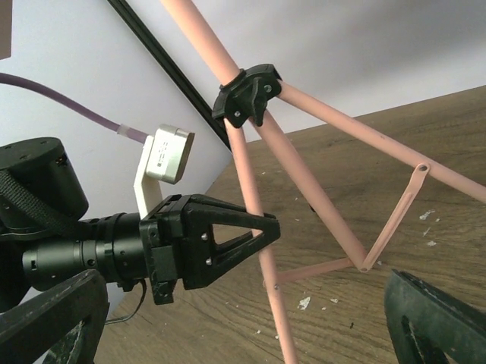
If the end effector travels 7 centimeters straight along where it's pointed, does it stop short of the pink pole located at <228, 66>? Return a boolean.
True
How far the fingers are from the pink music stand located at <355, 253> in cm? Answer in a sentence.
The fingertips are 22.7 centimeters from the pink music stand located at <355, 253>.
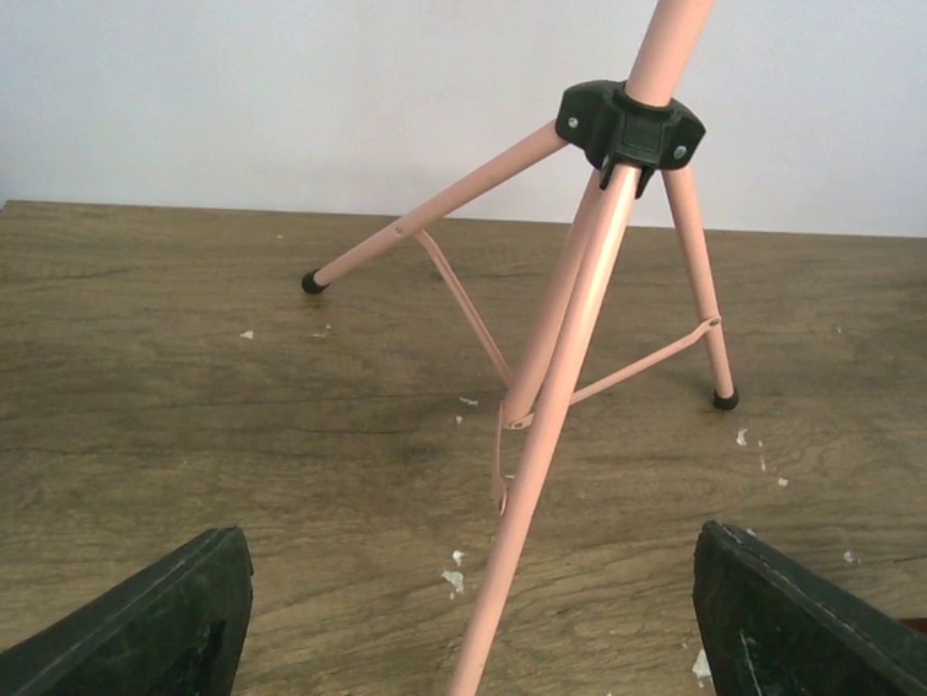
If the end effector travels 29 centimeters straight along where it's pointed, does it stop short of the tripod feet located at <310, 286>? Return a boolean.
True
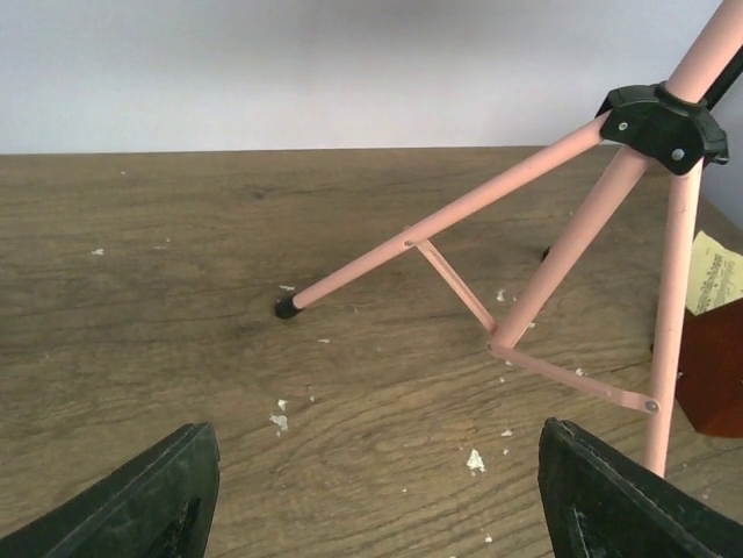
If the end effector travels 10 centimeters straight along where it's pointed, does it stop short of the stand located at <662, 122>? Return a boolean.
True
